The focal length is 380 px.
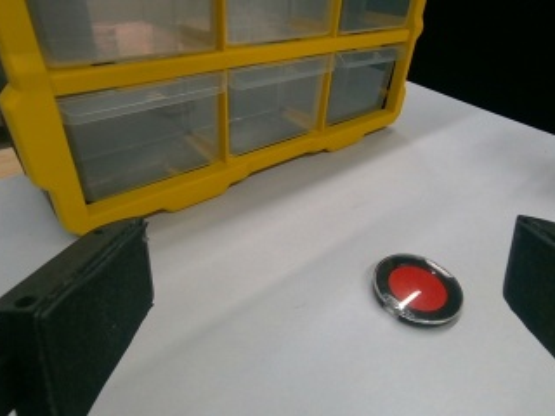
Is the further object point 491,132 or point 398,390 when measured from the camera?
point 491,132

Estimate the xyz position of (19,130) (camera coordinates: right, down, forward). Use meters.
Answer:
(-0.143, -0.043, 0.212)

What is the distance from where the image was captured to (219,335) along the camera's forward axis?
0.228 m

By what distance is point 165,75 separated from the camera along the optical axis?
0.842 ft

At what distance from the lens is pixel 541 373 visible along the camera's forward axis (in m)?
0.218

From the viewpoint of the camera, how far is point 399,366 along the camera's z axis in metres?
0.218

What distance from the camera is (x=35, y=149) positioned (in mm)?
222

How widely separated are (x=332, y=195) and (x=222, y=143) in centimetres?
11.2

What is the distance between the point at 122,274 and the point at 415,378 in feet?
0.638

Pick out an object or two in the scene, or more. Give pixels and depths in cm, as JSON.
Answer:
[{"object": "disc", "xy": [418, 290], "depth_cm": 25.5}]

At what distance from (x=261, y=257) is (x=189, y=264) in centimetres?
5.2

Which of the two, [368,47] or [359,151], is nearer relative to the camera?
[368,47]

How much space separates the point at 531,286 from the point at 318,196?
27.2 cm

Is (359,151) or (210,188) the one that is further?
(359,151)

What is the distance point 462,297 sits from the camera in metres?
0.252

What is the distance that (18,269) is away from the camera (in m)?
0.258

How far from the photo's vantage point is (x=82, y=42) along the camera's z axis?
222 millimetres

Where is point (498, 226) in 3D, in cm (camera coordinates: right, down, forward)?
(19.9, 1.6, 33.2)
